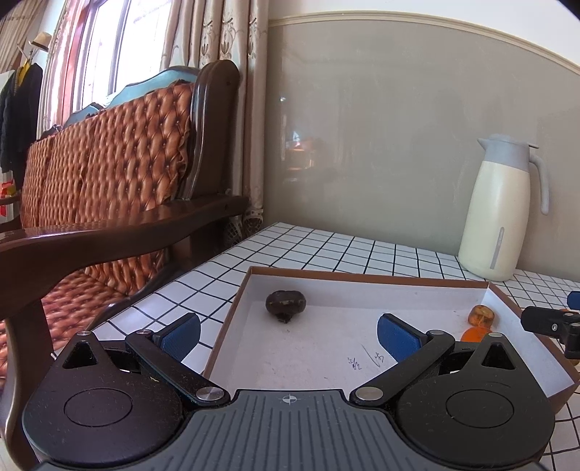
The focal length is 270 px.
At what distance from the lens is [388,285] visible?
1.008 feet

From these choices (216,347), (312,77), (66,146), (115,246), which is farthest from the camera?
(66,146)

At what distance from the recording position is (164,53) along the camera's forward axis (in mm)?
580

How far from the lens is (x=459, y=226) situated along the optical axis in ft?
1.736

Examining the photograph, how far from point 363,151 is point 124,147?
0.604 m

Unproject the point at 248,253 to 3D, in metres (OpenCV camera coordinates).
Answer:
(-0.071, 0.005, 0.474)

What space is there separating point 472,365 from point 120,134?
2.684 ft

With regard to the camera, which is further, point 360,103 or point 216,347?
point 360,103

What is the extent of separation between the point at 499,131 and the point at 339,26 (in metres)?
0.449

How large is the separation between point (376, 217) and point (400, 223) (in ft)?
0.190

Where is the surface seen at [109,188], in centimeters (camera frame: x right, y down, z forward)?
(-48.4, -16.6, 60.1)

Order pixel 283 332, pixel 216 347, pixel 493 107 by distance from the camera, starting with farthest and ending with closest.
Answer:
pixel 493 107 > pixel 283 332 > pixel 216 347

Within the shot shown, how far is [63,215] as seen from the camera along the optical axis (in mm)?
728

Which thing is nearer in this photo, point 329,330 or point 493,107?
point 329,330

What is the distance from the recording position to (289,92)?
0.592 m

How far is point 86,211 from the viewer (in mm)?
655

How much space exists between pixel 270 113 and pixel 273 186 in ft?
0.629

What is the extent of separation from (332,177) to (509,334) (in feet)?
1.634

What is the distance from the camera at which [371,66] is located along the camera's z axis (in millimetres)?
497

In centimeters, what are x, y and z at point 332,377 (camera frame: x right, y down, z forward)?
(3.8, 11.1, 21.6)

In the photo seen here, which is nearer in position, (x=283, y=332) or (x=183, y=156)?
(x=283, y=332)

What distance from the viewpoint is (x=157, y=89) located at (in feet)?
1.886

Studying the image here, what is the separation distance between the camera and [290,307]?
278mm
